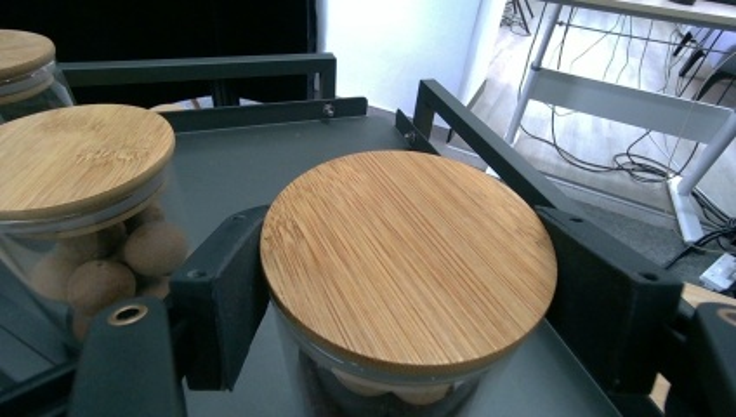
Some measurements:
(1) Which would the camera see as farther away: the spot at column 42, row 79 or the spot at column 521, row 21?
Solution: The spot at column 521, row 21
(2) Which would the camera see as farther away: the spot at column 330, row 386 or the spot at column 566, row 54?
Solution: The spot at column 566, row 54
(3) Which would the camera see as farther away: the spot at column 601, row 212 or the spot at column 400, row 46?
Solution: The spot at column 400, row 46
